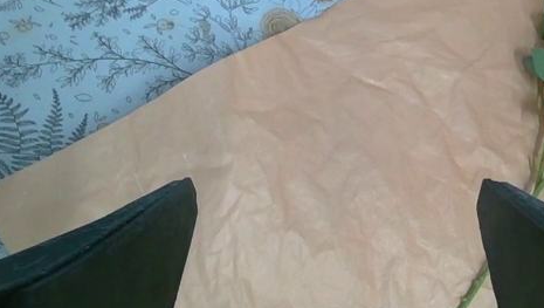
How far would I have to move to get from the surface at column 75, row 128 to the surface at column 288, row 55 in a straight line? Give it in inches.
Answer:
6.6
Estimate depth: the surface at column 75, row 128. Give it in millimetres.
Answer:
373
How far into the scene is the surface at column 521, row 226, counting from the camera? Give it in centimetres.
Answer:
10.7
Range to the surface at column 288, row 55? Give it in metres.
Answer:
0.411
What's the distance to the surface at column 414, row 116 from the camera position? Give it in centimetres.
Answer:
43.1
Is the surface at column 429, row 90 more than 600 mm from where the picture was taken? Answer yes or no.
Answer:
No
